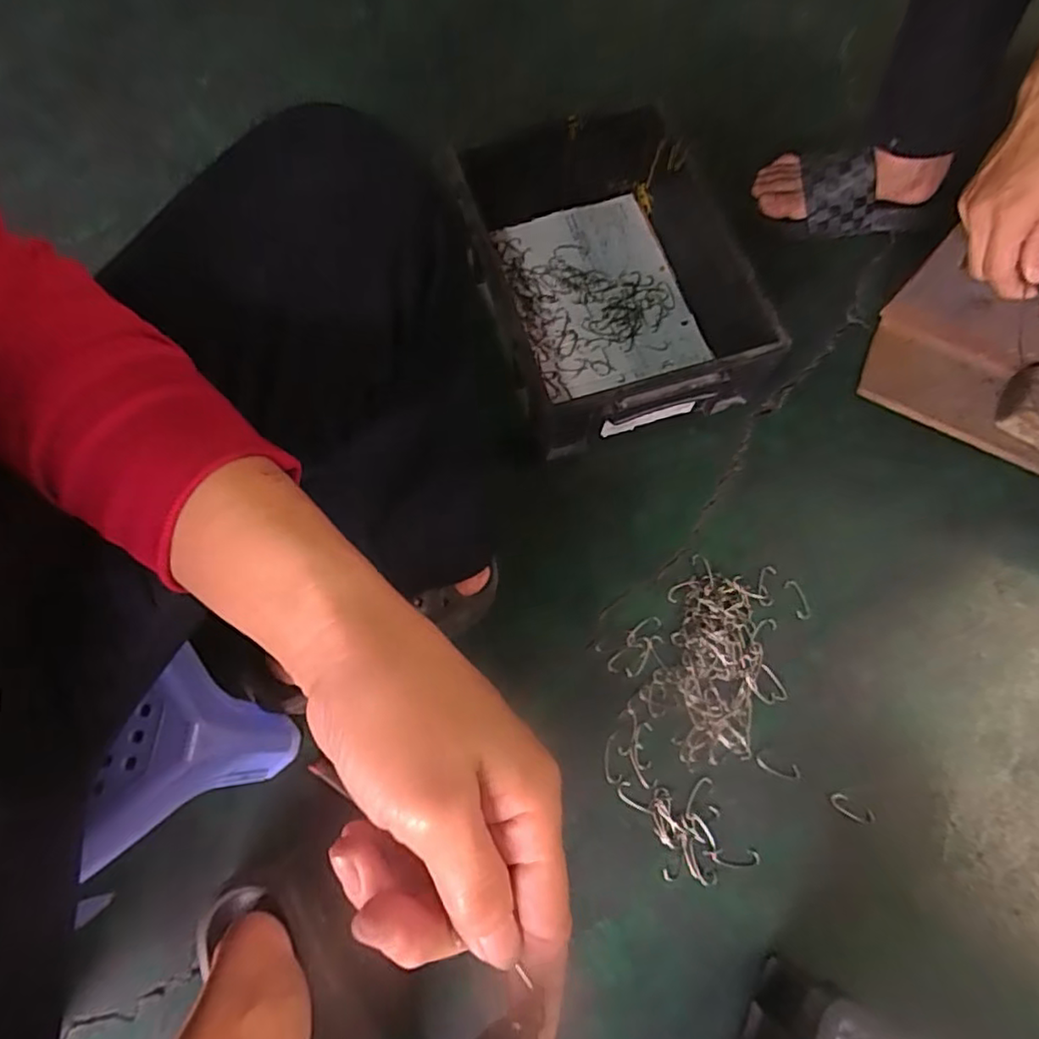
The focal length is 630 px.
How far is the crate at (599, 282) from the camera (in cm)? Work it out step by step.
Edge pixels: (566, 117), (670, 420)
Physical span ~ 34.5 cm
Span in the image = sqrt((670 - 566)**2 + (420 - 117)**2) = 320 px
Distance = focal length * physical span / span in the image = 630 * 34.5 / 320 = 67.9 cm
